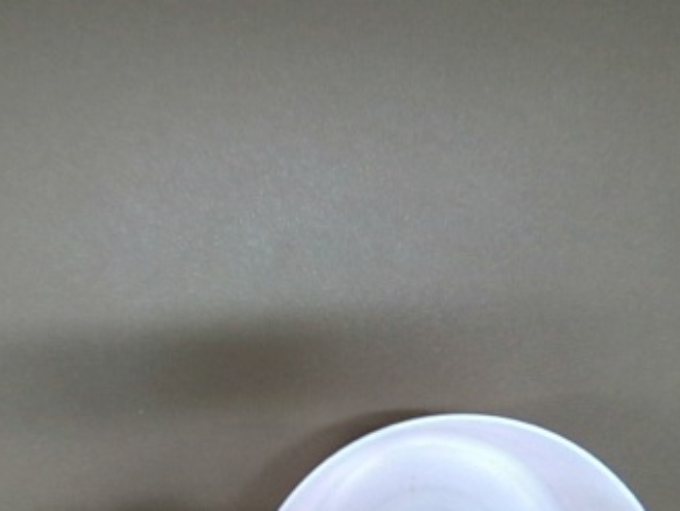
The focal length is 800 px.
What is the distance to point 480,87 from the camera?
0.271 metres

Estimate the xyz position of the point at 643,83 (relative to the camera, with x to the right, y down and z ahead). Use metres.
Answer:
(0.096, -0.054, 0.276)

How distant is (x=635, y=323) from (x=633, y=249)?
0.96 inches

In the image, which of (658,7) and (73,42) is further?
(658,7)

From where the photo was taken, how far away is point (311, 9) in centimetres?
26.6

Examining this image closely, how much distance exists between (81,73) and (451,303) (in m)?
0.142

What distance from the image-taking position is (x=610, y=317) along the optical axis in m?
0.274

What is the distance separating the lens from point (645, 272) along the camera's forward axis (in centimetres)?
27.5

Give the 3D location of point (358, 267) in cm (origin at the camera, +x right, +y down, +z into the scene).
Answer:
(0.5, 0.4, 26.5)

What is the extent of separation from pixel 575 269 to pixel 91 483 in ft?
0.571

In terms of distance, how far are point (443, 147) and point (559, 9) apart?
0.057m

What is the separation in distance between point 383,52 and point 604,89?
7.2 centimetres

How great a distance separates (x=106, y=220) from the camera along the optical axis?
0.257 m

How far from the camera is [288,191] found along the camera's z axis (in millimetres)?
263

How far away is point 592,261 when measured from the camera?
0.273m

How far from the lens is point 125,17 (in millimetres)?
259

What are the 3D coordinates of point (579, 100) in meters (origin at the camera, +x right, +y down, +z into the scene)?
(0.076, -0.049, 0.274)

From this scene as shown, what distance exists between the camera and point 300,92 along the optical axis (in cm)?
26.5

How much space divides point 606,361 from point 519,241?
0.049m
